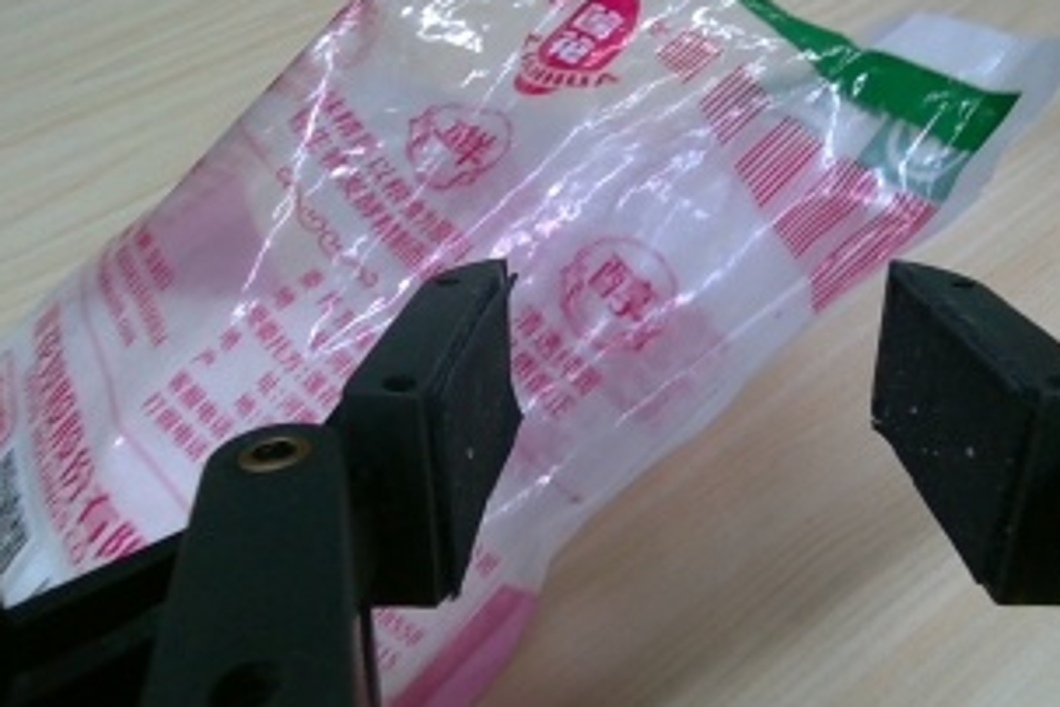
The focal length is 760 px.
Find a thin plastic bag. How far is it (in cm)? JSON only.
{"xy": [592, 124], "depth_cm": 13.6}
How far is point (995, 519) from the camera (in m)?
0.08
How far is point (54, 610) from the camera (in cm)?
6.3
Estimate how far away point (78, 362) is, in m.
0.13
